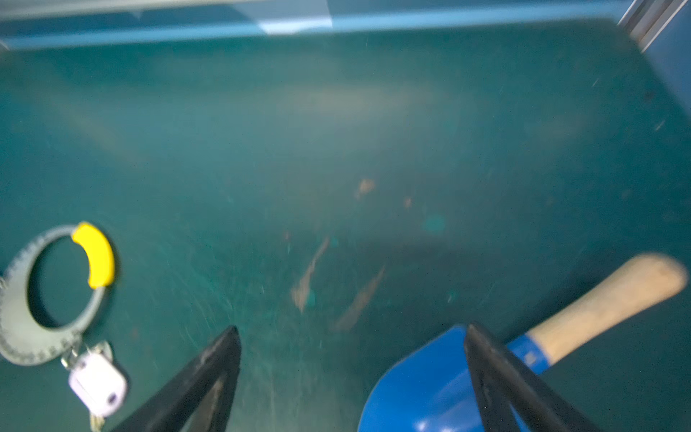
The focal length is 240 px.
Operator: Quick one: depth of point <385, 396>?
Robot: around 14.7 centimeters
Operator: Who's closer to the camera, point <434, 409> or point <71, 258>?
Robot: point <434, 409>
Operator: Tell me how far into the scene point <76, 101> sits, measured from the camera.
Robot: around 38.4 centimeters
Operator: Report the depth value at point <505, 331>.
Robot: around 16.5 centimeters
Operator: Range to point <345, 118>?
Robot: around 28.8 centimeters
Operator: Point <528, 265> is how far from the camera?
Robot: around 18.4 centimeters
